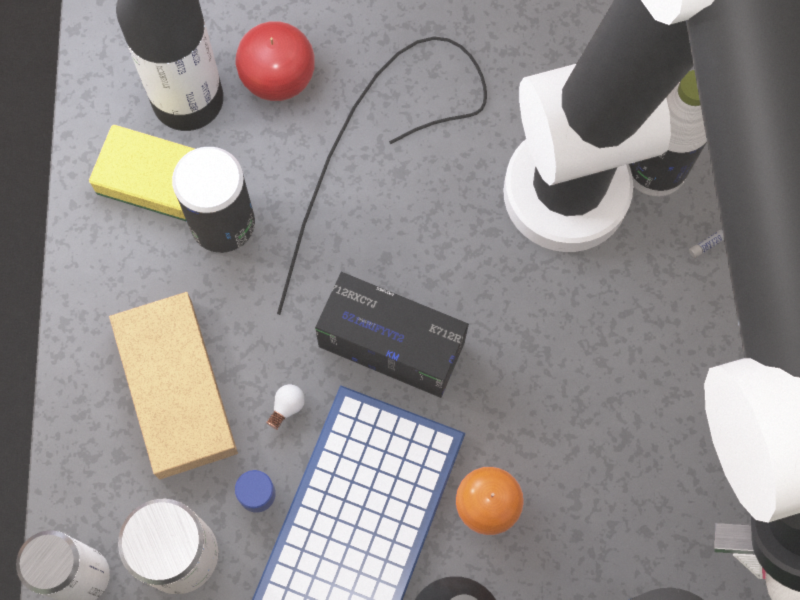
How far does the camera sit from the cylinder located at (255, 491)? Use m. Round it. 1.2 metres
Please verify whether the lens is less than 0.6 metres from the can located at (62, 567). Nope
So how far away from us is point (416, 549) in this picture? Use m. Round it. 1.2 metres
